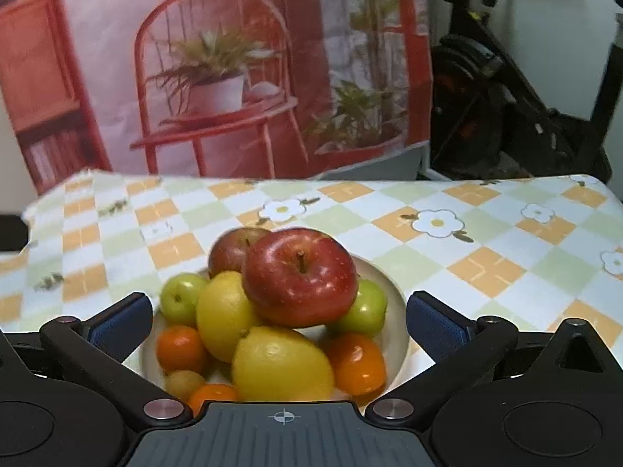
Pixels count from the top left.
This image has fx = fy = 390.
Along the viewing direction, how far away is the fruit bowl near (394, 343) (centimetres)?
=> 24.5 cm
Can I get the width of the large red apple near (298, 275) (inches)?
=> 2.6 in
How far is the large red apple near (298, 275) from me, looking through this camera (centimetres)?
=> 21.0 cm
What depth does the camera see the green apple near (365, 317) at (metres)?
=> 0.240 m
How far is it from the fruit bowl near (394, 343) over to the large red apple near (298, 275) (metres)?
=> 0.094 m
